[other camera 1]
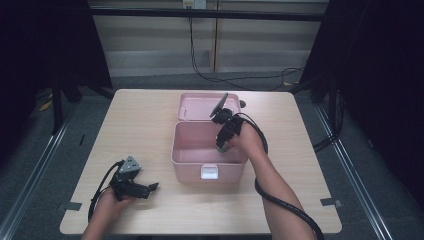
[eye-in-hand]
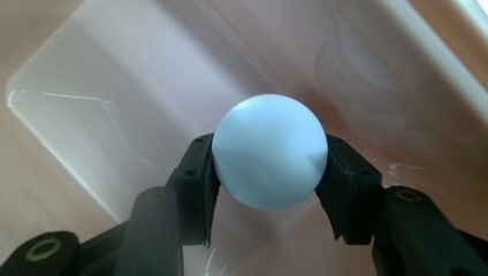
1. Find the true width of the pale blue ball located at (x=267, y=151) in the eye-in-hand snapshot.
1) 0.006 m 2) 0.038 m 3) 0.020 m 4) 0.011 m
2
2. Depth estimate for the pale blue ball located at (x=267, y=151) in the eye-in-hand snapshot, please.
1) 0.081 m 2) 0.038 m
1
